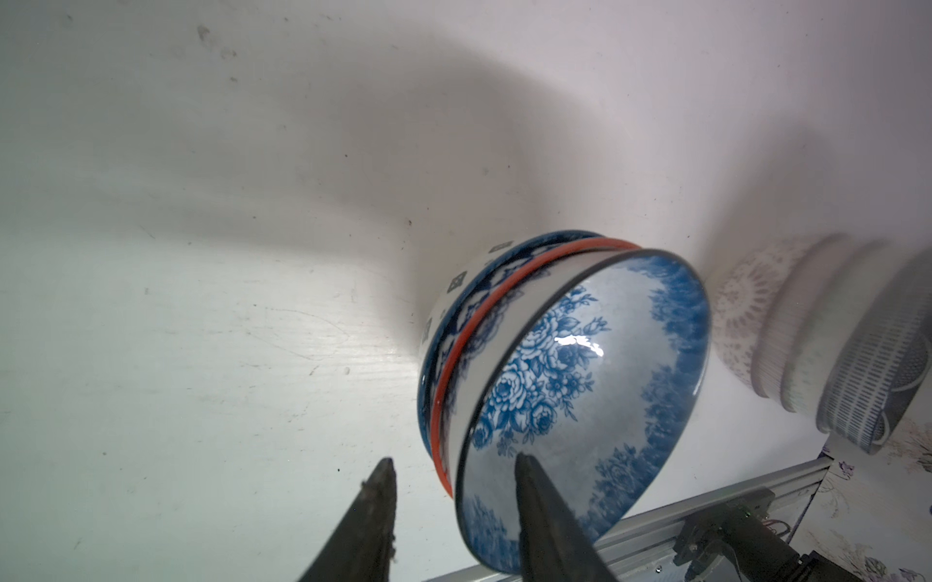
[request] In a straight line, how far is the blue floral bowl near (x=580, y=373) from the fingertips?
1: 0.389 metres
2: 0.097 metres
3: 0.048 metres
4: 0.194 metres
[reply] 2
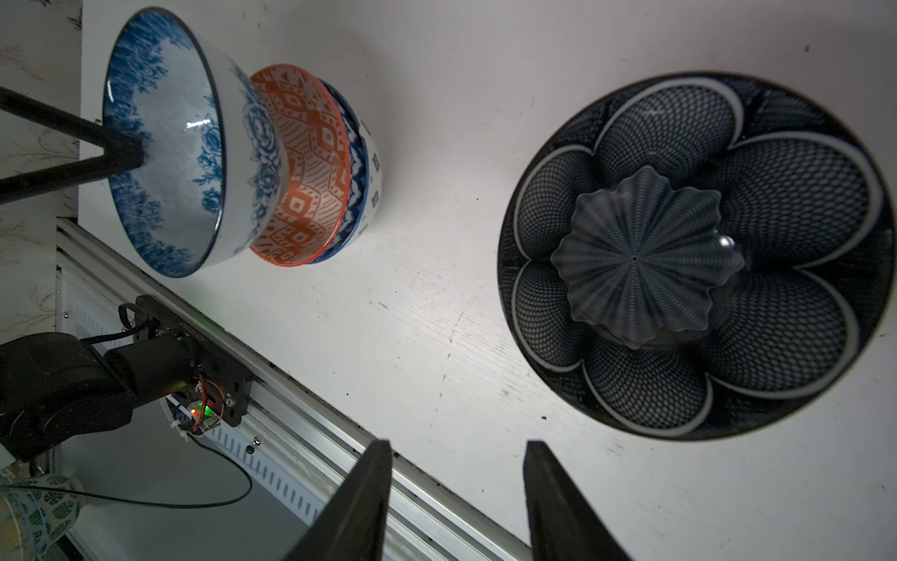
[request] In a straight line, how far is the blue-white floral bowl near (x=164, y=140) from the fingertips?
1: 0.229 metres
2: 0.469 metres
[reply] 1
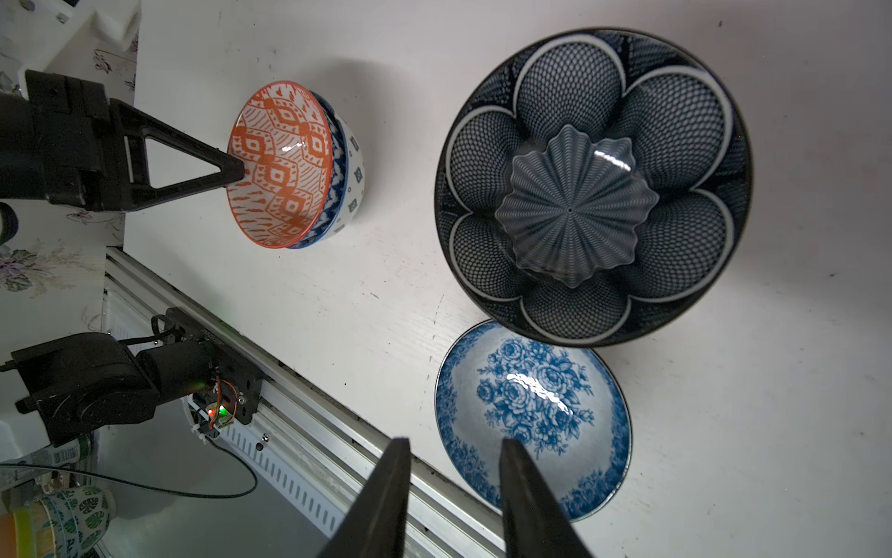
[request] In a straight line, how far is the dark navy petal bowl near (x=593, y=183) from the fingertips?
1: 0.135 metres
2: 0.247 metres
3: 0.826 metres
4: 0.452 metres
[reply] 1
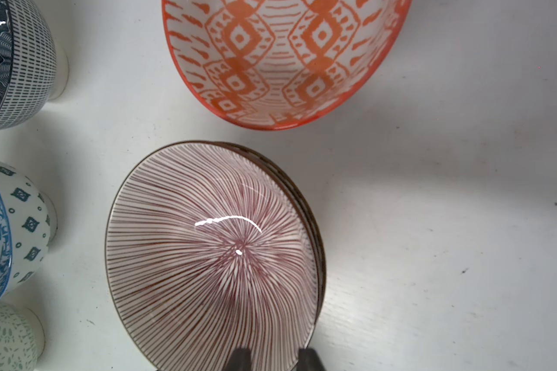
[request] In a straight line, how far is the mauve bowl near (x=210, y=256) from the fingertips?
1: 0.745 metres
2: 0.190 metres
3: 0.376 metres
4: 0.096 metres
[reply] 4
